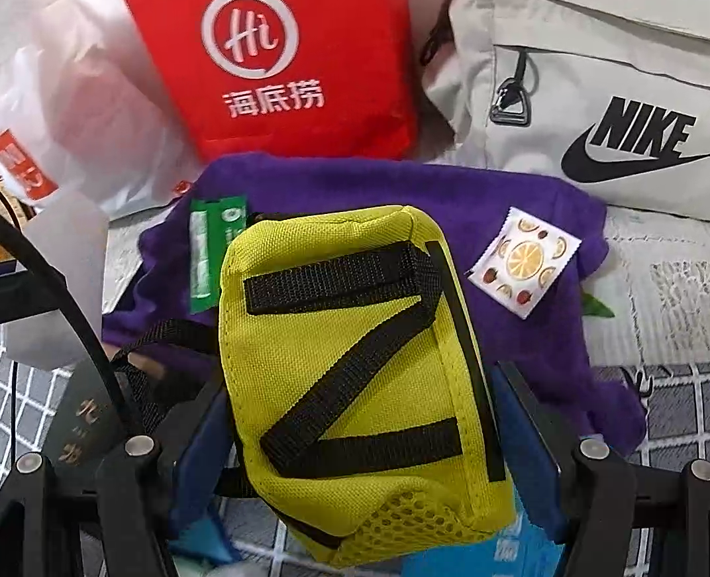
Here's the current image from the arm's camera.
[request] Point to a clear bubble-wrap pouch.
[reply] I don't see the clear bubble-wrap pouch anywhere in the frame.
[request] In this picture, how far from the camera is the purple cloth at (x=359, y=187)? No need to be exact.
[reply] The camera sees the purple cloth at (x=359, y=187) at a depth of 34 centimetres.
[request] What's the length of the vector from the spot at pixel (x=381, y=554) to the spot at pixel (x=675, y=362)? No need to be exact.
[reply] The estimated distance from the spot at pixel (x=675, y=362) to the spot at pixel (x=381, y=554) is 25 centimetres.
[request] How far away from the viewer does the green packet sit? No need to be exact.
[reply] The camera's distance to the green packet comes out to 33 centimetres.
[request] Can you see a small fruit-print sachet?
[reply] Yes
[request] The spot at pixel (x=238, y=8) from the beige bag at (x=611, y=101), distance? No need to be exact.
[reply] The spot at pixel (x=238, y=8) and the beige bag at (x=611, y=101) are 30 centimetres apart.
